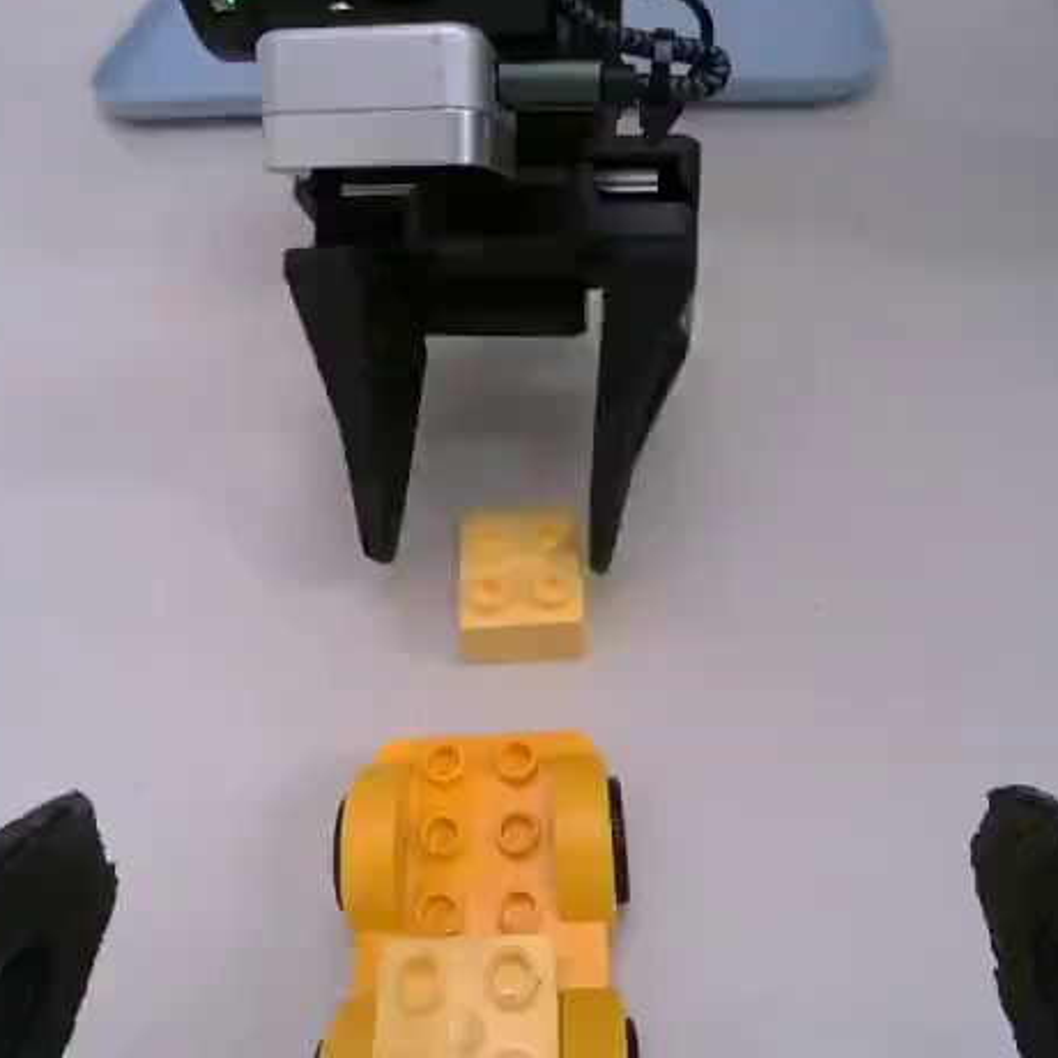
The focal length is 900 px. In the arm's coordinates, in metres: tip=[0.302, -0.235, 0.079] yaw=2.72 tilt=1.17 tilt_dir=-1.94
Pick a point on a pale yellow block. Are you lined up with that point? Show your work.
Pale yellow block: at (465, 1001)
Where the gripper would land, going straight down: (603, 1011)
Gap right in the picture ≈ -0.024 m
Gap up in the picture ≈ 0.001 m
Picture right, in the arm's axes = (cos(yaw), sin(yaw)) = (cos(2.72), sin(2.72)) = (-0.912, 0.409)
Picture up, in the arm's axes = (-sin(yaw), cos(yaw)) = (-0.409, -0.912)
Move = gap right × picture right + gap up × picture up = -0.024 × (-0.912, 0.409) + 0.001 × (-0.409, -0.912) = (0.021, -0.011) m
New position = tip + move = (0.302, -0.235) + (0.021, -0.011) = (0.323, -0.246) m
Length of the move = √(0.021² + (-0.011)²) = 0.024 m
Lined up (within 0.02 m)? 0.024 ≥ 0.02, so no
